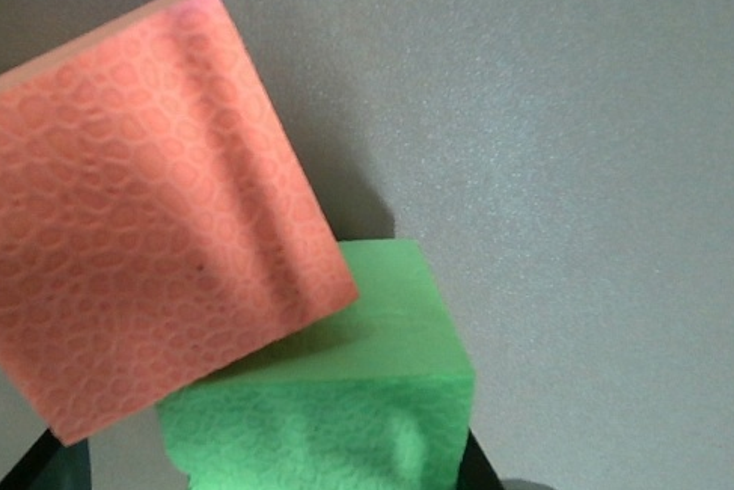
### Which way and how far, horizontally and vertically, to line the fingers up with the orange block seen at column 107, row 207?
left: 2.0 centimetres / up: 6.8 centimetres

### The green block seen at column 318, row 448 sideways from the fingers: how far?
right: 1.4 centimetres

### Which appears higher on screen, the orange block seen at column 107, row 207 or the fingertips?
the orange block seen at column 107, row 207

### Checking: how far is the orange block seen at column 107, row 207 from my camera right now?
roughly 9.2 centimetres

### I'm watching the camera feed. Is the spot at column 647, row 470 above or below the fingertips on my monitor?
below

